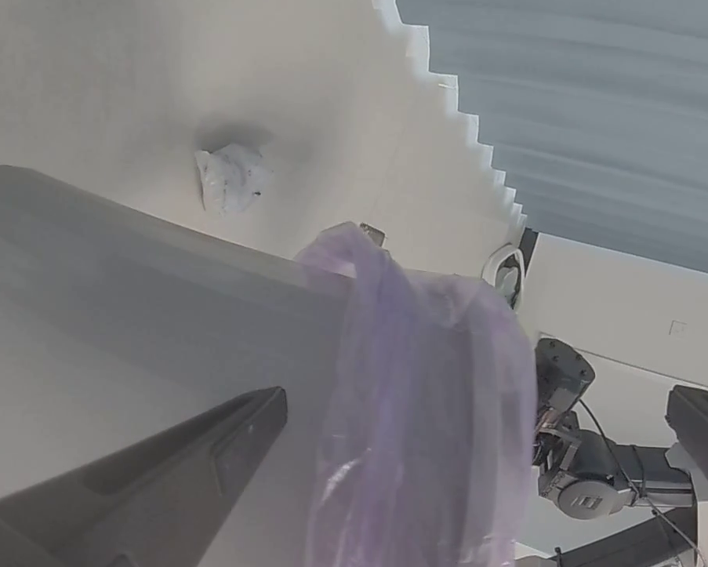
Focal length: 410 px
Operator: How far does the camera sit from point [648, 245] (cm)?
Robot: Looks like 154.6 cm.
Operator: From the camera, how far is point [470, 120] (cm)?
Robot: 117.6 cm.
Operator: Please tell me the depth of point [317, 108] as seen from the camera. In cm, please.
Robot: Estimated at 69.3 cm.
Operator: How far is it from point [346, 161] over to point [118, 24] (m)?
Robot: ~0.495 m
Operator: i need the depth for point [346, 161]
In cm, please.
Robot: It's 80.9 cm away.
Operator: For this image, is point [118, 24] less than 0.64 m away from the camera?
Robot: Yes.
